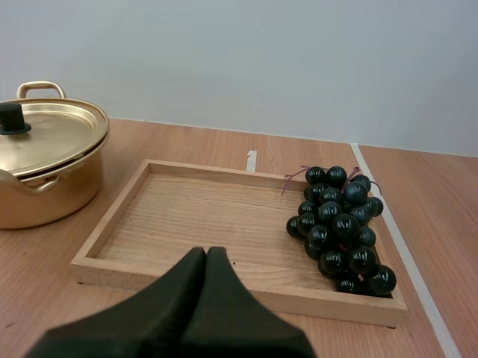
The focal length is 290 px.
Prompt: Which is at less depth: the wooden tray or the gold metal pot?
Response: the gold metal pot

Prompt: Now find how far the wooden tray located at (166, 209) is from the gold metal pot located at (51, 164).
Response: 112 mm

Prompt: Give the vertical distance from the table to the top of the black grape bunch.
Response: 68 mm

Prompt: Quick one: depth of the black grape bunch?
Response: 241 mm

